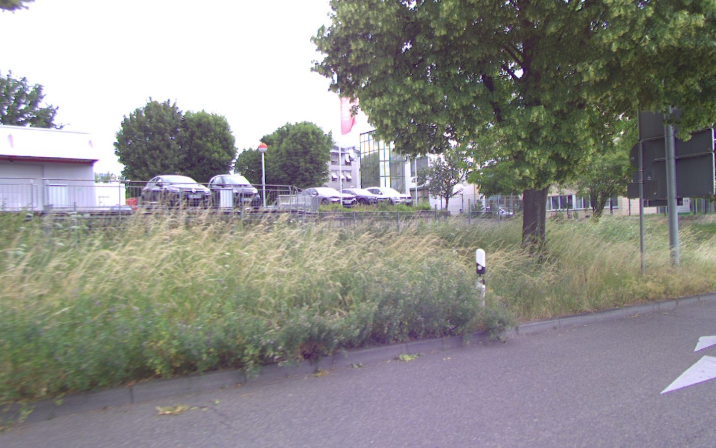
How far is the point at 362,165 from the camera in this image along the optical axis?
68.8m

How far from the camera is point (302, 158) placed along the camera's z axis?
51805 millimetres

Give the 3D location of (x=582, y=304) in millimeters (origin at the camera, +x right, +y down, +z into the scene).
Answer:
(3881, 1343, 8598)

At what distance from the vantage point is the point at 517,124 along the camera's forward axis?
863 centimetres

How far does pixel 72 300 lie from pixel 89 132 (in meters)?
36.9

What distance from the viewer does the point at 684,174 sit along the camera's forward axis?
13.7 m

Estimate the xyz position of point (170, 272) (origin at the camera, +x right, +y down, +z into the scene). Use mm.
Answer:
(-2196, 540, 5710)

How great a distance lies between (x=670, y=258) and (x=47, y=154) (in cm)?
3473

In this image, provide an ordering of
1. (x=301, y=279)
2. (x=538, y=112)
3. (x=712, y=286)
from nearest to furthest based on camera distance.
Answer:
(x=301, y=279), (x=538, y=112), (x=712, y=286)

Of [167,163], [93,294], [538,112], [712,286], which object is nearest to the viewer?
[93,294]

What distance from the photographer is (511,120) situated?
30.8 ft

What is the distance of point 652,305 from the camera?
356 inches

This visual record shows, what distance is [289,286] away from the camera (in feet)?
17.9

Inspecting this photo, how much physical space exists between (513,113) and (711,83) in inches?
168

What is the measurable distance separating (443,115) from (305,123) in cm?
4645

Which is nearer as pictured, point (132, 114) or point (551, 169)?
point (551, 169)

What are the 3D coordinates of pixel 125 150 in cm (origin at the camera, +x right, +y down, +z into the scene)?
(-2571, -781, 5377)

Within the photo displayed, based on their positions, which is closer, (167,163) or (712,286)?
(712,286)

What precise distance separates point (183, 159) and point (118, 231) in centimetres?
5403

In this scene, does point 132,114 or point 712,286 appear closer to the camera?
point 712,286

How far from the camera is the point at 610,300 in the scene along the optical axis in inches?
354

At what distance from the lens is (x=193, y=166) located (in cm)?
5859

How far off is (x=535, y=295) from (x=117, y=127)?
193 ft
